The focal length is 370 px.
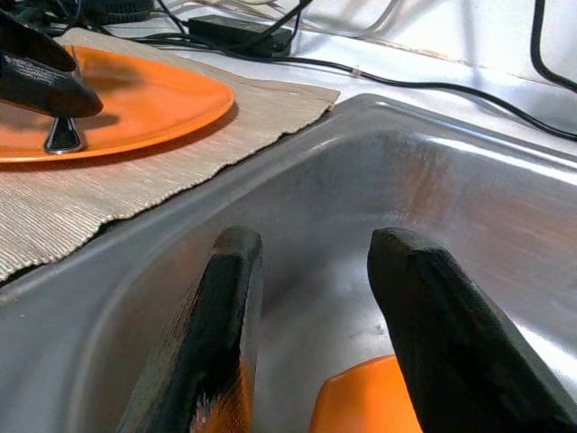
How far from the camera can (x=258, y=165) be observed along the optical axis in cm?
24.1

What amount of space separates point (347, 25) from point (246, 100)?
0.204 meters

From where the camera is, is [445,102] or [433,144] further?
[445,102]

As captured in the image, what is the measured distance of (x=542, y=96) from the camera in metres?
0.351

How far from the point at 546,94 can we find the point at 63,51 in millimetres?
428

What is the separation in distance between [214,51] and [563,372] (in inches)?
20.37

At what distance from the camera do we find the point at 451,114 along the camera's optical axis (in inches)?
14.20

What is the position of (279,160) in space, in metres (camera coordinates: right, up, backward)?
(-0.005, 0.035, -0.254)

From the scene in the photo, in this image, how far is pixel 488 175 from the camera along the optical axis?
0.306 m

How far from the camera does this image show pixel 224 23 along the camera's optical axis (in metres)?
0.476

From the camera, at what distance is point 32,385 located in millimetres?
114

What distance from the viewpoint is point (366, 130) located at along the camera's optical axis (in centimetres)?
31.5

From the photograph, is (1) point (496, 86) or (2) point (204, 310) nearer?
(2) point (204, 310)

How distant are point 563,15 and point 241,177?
0.329 m

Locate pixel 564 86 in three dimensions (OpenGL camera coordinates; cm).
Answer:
(22.4, 9.8, -28.8)

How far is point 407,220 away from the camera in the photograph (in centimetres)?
35.2

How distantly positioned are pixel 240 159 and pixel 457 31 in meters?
0.293

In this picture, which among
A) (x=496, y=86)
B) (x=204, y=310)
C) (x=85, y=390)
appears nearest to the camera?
(x=204, y=310)

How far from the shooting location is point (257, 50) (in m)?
0.457

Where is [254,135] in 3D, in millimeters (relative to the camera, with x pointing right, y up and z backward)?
(-23, 54, -266)

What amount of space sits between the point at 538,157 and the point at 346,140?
157 millimetres

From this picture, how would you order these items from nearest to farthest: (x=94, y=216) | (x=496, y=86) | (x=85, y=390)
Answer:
(x=85, y=390) → (x=94, y=216) → (x=496, y=86)

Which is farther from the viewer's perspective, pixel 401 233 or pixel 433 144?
pixel 433 144
